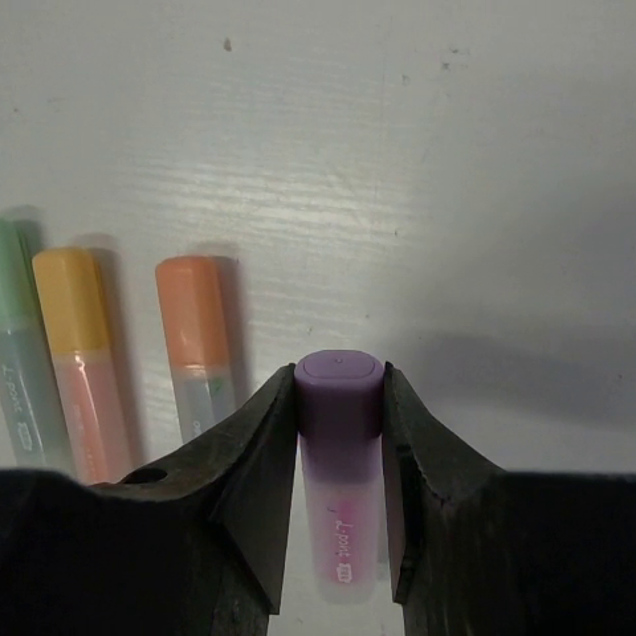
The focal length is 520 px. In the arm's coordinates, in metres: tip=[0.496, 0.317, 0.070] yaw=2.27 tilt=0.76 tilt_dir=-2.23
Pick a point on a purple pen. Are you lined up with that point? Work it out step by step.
Purple pen: pixel (338, 383)
Going straight down, the gripper lands at: (340, 380)
Offset right in the picture ≈ 0.003 m
Offset up in the picture ≈ 0.004 m
Picture right, in the arm's axes = (cos(yaw), sin(yaw)) = (cos(2.27), sin(2.27)) = (-0.644, 0.765)
Picture up, in the arm's axes = (-sin(yaw), cos(yaw)) = (-0.765, -0.644)
Move = offset right × picture right + offset up × picture up = 0.003 × (-0.644, 0.765) + 0.004 × (-0.765, -0.644) = (-0.005, 0.000) m
Goal = tip + move = (0.496, 0.317) + (-0.005, 0.000) = (0.491, 0.317) m
Distance to move = √((-0.005)² + 0.000²) = 0.005 m
Lined up (within 0.02 m)? 0.005 < 0.02, so yes
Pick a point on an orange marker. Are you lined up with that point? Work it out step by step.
Orange marker: pixel (66, 272)
Going straight down, the gripper lands at: (340, 380)
Offset right in the picture ≈ -0.117 m
Offset up in the picture ≈ 0.029 m
Picture right, in the arm's axes = (cos(yaw), sin(yaw)) = (cos(2.27), sin(2.27)) = (-0.644, 0.765)
Picture up, in the arm's axes = (-sin(yaw), cos(yaw)) = (-0.765, -0.644)
Move = offset right × picture right + offset up × picture up = -0.117 × (-0.644, 0.765) + 0.029 × (-0.765, -0.644) = (0.053, -0.108) m
Goal = tip + move = (0.496, 0.317) + (0.053, -0.108) = (0.549, 0.209) m
Distance to move = √(0.053² + (-0.108)²) = 0.120 m
Lined up (within 0.02 m)? 0.120 ≥ 0.02, so no
